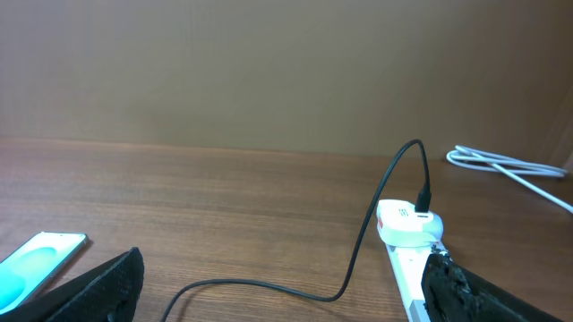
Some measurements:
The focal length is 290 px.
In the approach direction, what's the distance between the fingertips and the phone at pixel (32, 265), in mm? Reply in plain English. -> The forward offset of the phone at pixel (32, 265) from the gripper's fingertips along the gripper's axis is 168mm.
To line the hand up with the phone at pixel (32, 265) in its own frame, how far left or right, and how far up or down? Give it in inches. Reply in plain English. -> To line the gripper up with the phone at pixel (32, 265) in its own frame, it should move 11.0in to the left and 6.6in down.
